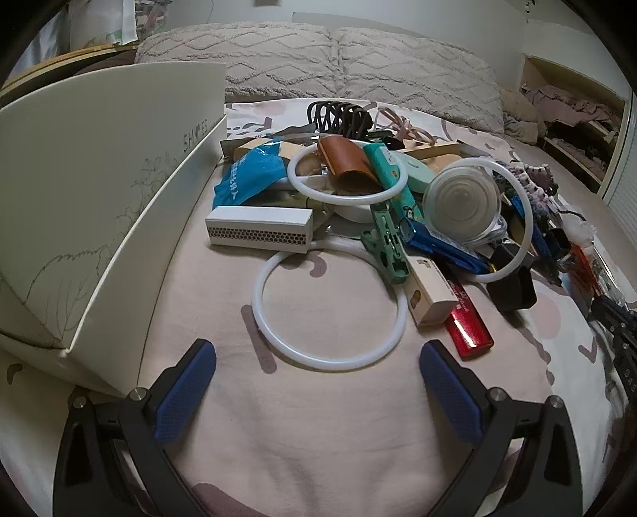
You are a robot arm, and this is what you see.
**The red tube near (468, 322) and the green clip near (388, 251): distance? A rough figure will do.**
Looks like 59 mm.

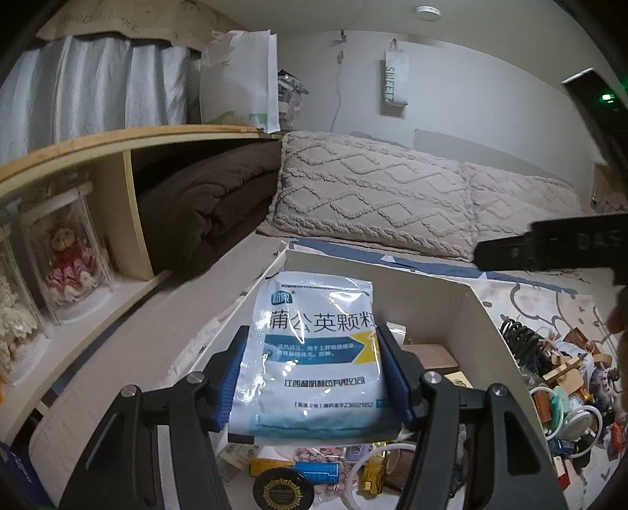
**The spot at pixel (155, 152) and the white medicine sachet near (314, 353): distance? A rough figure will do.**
Looks like 663 mm.

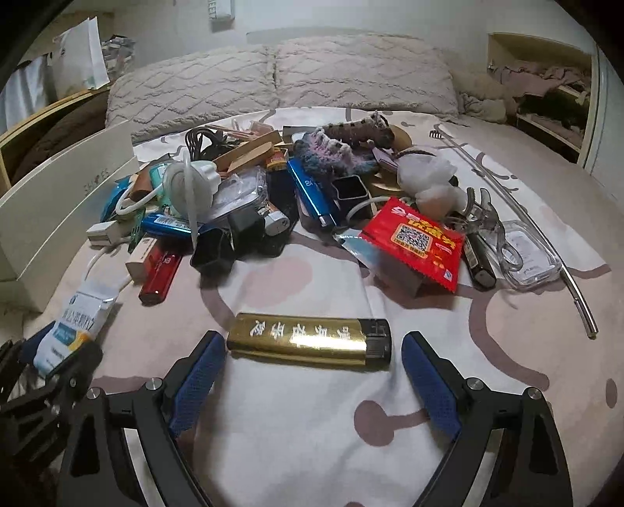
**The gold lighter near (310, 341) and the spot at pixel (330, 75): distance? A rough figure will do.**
Looks like 818 mm.

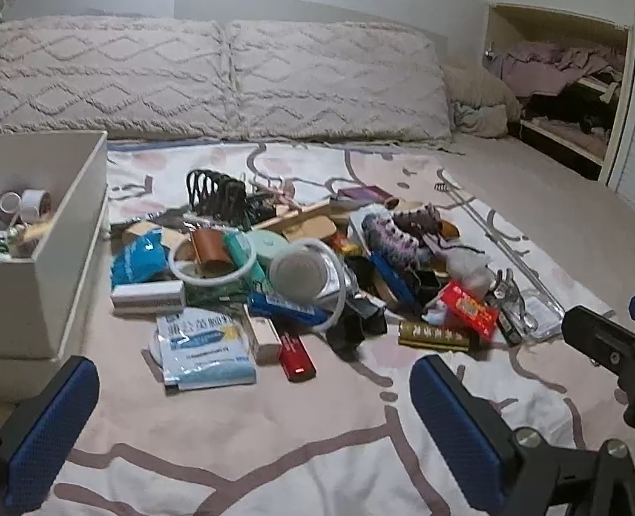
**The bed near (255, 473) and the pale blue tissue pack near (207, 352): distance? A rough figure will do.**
Looks like 101 mm.

